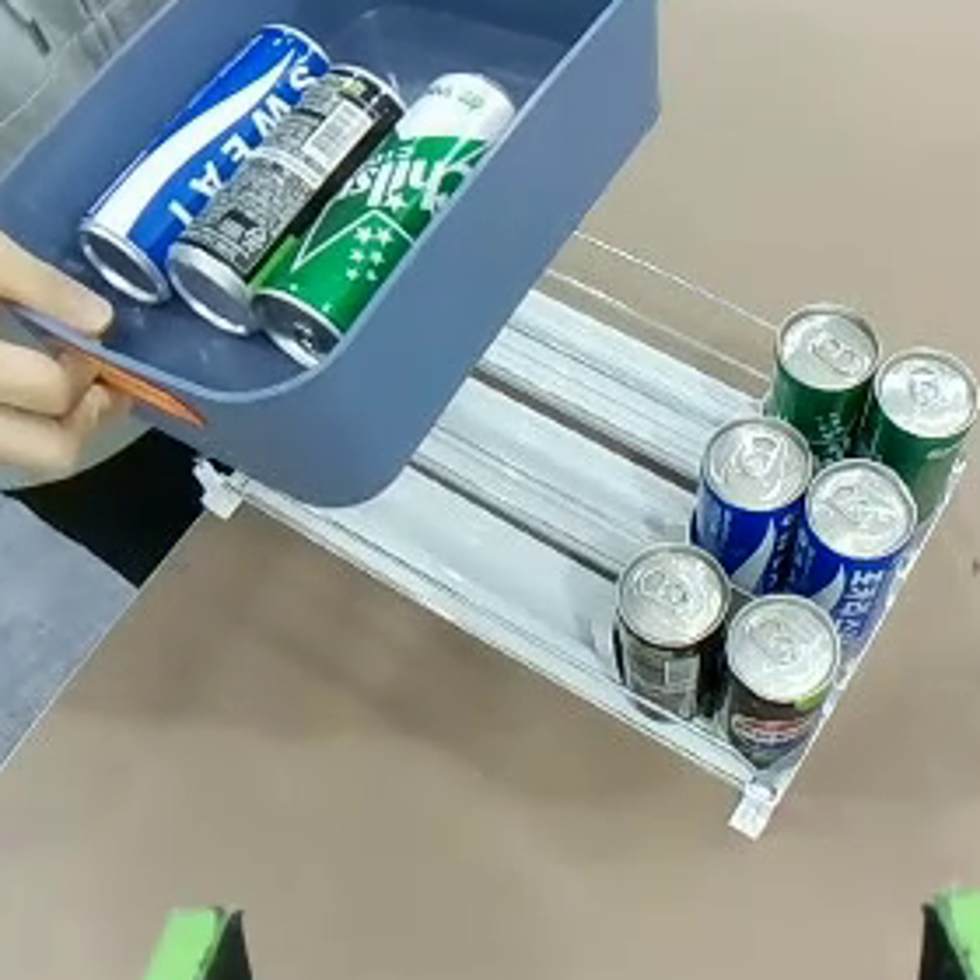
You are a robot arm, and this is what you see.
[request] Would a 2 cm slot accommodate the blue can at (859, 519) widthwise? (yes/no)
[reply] no
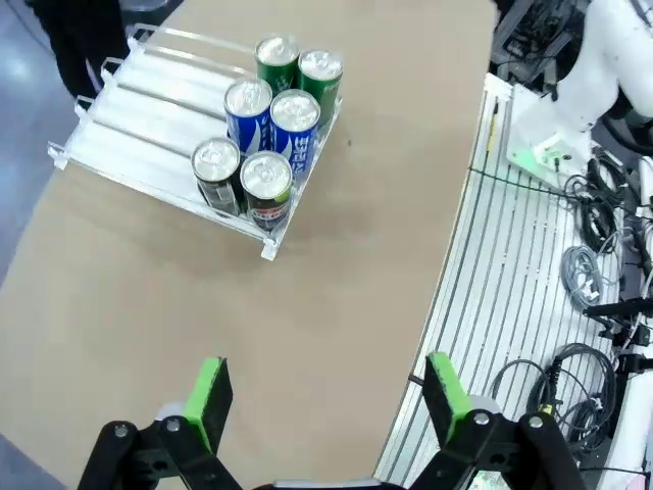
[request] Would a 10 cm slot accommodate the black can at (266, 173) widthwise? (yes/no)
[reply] yes
